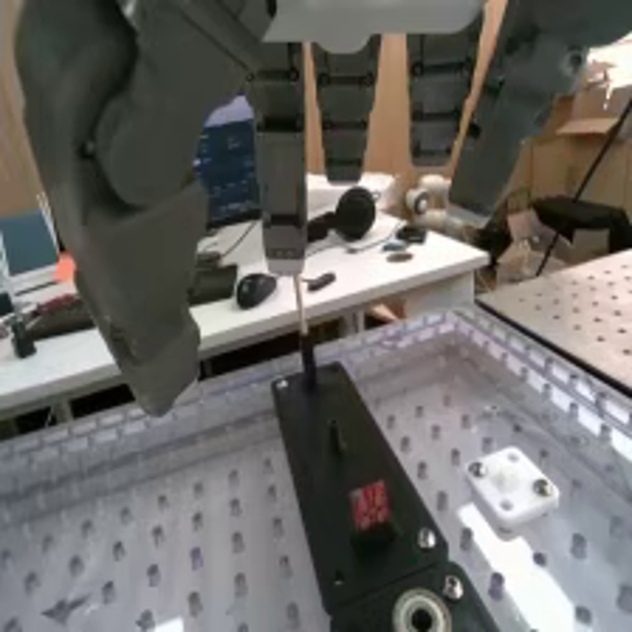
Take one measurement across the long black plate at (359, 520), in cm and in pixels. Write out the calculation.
Physical size ≈ 6.8 cm
Endpoints: (310, 548), (413, 490)
Apparent size = √((413 - 310)² + (548 - 490)²) = 118 px
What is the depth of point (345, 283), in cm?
78.3
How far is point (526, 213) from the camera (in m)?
2.491
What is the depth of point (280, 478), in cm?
27.5
